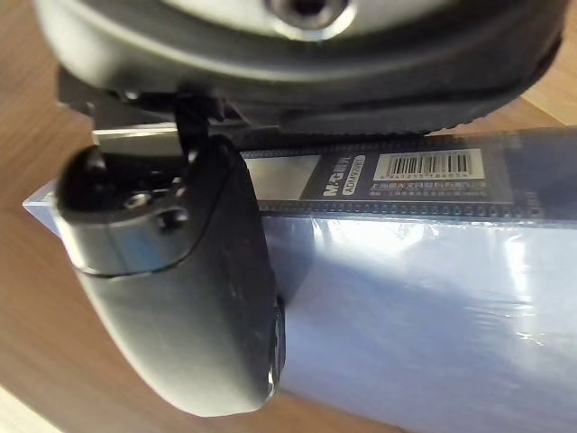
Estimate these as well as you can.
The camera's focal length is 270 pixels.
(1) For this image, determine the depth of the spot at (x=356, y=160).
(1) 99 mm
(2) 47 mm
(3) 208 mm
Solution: 1
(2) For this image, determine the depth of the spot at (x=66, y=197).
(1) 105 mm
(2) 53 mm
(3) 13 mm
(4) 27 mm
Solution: 2
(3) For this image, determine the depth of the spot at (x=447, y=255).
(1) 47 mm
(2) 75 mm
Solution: 2
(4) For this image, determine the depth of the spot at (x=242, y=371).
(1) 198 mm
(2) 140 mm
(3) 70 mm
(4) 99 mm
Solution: 3
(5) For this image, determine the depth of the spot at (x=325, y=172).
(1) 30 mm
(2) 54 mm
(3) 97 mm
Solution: 3
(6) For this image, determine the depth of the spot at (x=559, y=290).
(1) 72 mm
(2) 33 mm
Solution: 1
